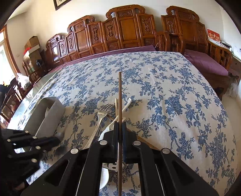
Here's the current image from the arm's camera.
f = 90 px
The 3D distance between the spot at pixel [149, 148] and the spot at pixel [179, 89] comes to 10 inches.
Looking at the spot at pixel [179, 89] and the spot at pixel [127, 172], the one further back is the spot at pixel [179, 89].
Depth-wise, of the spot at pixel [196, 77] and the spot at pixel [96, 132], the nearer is the spot at pixel [96, 132].
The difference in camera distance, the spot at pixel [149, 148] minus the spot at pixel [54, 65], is -55 inches.
